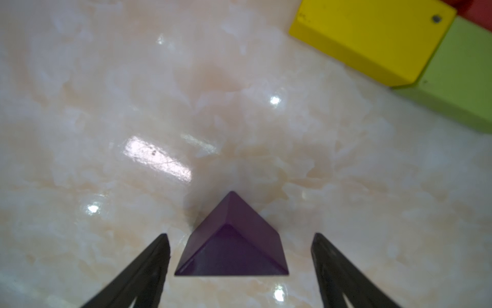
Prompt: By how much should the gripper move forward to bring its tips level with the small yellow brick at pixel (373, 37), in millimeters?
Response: 26 mm

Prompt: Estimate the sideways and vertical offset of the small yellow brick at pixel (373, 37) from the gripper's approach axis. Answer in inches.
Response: Right by 2.3 in and up by 3.7 in

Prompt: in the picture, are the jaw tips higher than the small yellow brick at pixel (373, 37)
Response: No

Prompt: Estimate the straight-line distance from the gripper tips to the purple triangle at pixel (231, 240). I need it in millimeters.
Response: 17 mm

